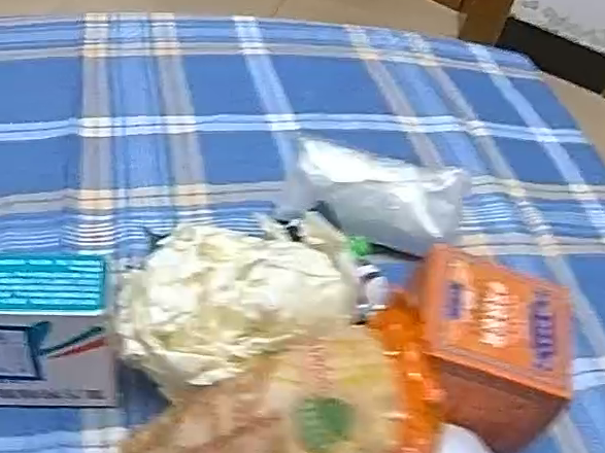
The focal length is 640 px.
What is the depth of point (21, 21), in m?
0.29
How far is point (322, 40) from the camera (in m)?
0.34
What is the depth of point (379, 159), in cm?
23.6
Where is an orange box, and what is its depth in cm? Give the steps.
Position in the image: (495, 327)
Endpoints: (479, 257), (530, 440)
Span in the image = √((530 - 479)² + (440 - 257)²) = 190 px
Physical span ≈ 5.8 cm
Distance from the camera = focal length · physical span / span in the image = 640 · 5.8 / 190 = 19.5 cm
